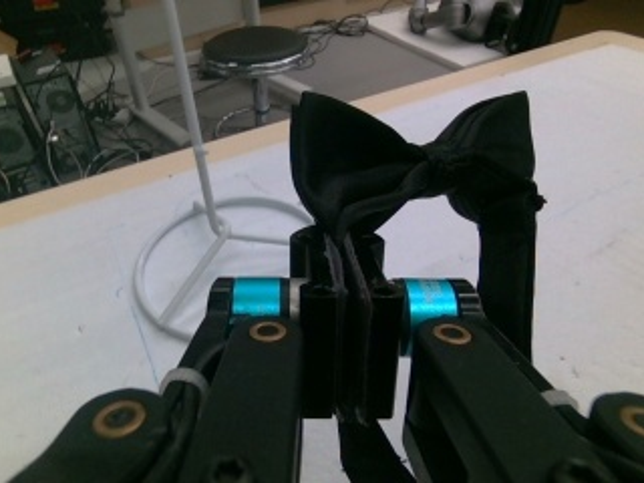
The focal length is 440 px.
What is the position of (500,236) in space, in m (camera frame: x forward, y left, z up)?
(0.105, -0.041, 0.001)

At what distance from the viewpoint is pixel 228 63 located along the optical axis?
3.873 feet

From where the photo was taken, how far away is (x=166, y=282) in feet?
0.946

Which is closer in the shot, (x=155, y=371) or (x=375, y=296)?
(x=375, y=296)

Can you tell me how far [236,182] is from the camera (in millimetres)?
372

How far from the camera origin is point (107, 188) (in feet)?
1.282

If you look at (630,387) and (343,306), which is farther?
(630,387)

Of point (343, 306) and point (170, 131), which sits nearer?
point (343, 306)

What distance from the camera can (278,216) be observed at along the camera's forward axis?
33.8cm

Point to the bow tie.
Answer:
(407,166)

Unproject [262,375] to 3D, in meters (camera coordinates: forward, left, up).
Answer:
(0.062, 0.009, -0.019)

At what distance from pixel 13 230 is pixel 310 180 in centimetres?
32.8

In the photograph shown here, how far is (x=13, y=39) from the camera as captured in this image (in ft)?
6.836

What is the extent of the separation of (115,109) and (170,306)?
187.2cm

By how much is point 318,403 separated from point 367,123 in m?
0.062

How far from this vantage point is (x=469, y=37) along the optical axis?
233.3cm

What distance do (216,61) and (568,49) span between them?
2.869 ft

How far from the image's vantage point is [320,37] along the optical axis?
2558 mm
